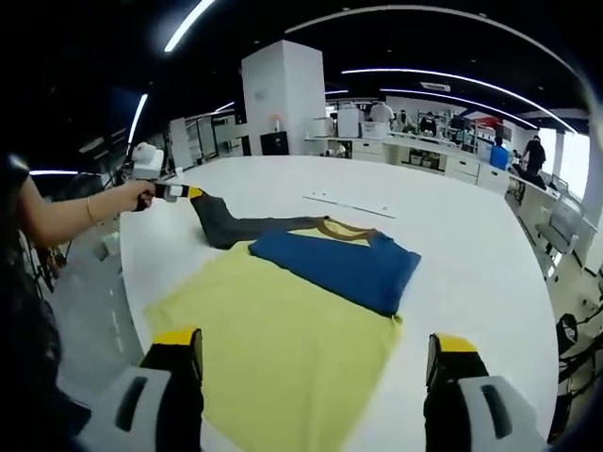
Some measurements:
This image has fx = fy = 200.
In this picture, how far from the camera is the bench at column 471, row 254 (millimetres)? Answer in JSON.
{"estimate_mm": 327}
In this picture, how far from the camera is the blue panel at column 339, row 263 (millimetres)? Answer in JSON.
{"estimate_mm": 341}
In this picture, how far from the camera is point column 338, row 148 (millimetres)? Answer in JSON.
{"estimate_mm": 2941}
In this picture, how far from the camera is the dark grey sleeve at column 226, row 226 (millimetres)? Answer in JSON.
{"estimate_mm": 466}
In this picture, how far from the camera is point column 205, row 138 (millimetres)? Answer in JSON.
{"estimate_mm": 5285}
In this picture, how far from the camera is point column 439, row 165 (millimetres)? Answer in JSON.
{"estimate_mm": 3770}
